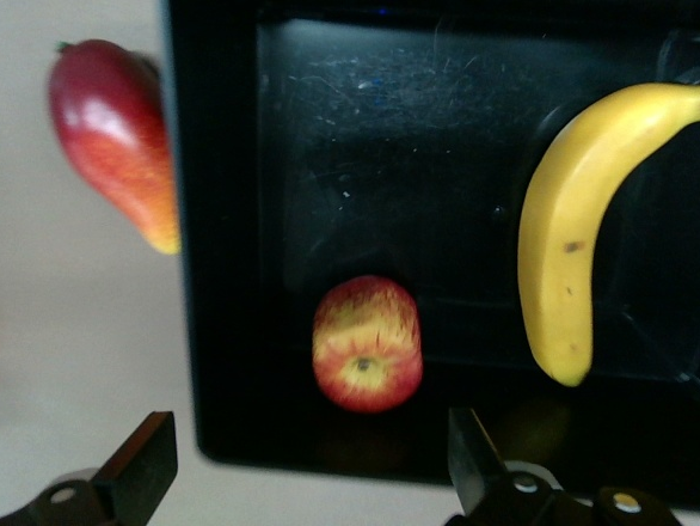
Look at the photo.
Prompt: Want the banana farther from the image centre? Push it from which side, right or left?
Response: left

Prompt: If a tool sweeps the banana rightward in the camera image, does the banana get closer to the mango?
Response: no

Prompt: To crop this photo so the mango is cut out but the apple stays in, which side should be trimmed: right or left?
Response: left

